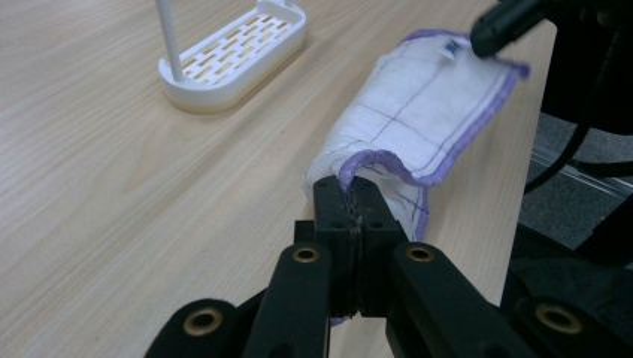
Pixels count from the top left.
Question: Need depth of point <339, 187> from the camera. [mm] No need to be exact. Format: JSON
Answer: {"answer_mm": 124}

Question: How far is point <124, 237> from me, looking through this camera in mm? No need to be exact. Format: JSON
Answer: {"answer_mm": 190}

Question: Does the camera see point <508, 342> from a shorter distance than point <30, 163>? Format: JSON
Answer: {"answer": true}

